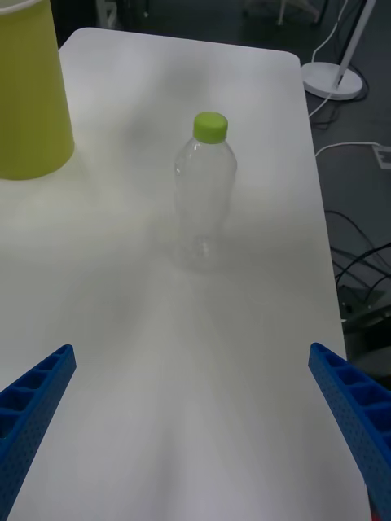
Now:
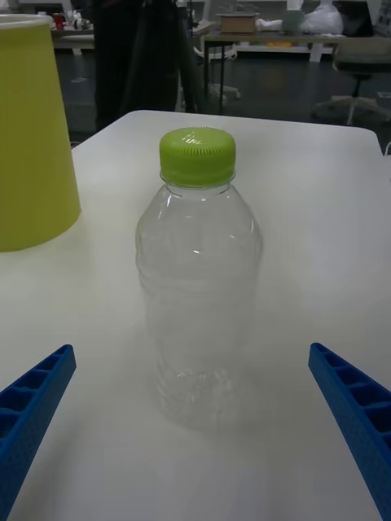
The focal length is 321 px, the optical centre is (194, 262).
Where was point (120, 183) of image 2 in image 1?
[96, 115]
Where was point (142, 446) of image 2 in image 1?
[171, 284]
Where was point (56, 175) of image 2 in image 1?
[60, 117]
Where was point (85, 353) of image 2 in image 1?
[120, 243]
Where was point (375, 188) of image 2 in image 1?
[296, 112]
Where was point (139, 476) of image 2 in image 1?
[173, 296]
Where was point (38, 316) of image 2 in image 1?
[77, 225]
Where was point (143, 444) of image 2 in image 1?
[171, 283]
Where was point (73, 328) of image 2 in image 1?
[106, 230]
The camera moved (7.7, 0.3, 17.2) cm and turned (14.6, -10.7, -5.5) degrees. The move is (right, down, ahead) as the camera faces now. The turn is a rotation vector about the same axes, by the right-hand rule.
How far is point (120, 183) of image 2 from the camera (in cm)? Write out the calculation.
In image 1: (96, 115)
Lens distortion: small
With the camera's turn undone = (96, 115) rotated by (-14.6, 10.7, 5.5) degrees = (173, 204)
Parallax in x = 173 - 120 = 53 px
Pixels from centre = 173 - 194 = -21 px
Depth = (focal length · move right - pixels from centre · move ahead) / parallax = (321 · 7.7 - (-21) · 17.2) / 53 = (2471.7 - (-361.2)) / 53 = 2832.9 / 53 = 53.5 cm
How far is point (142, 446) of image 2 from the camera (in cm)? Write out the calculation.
In image 1: (171, 284)
Lens distortion: small
With the camera's turn undone = (171, 284) rotated by (-14.6, 10.7, 5.5) degrees = (226, 370)
Parallax in x = 226 - 142 = 84 px
Pixels from centre = 226 - 194 = 32 px
Depth = (focal length · move right - pixels from centre · move ahead) / parallax = (321 · 7.7 - 32 · 17.2) / 84 = (2471.7 - 550.4) / 84 = 1921.3 / 84 = 22.9 cm
